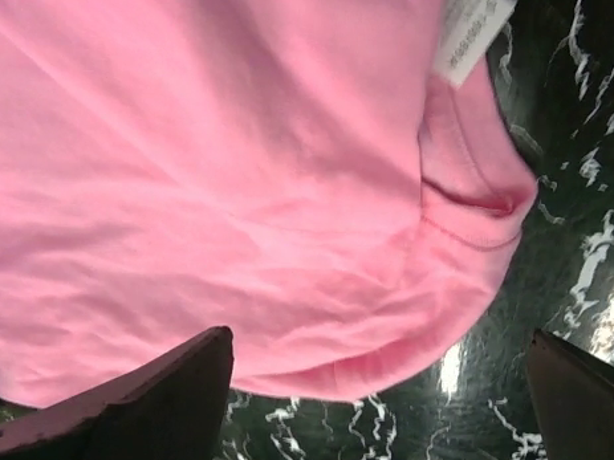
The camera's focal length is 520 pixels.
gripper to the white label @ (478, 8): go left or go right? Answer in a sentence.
Pretty sure it's right.
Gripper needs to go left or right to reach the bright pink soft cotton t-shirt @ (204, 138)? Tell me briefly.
Left, that's it.
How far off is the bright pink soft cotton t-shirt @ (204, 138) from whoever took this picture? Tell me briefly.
About 184 millimetres from the camera.
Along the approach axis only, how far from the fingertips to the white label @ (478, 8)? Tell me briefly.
80 millimetres from the fingertips.
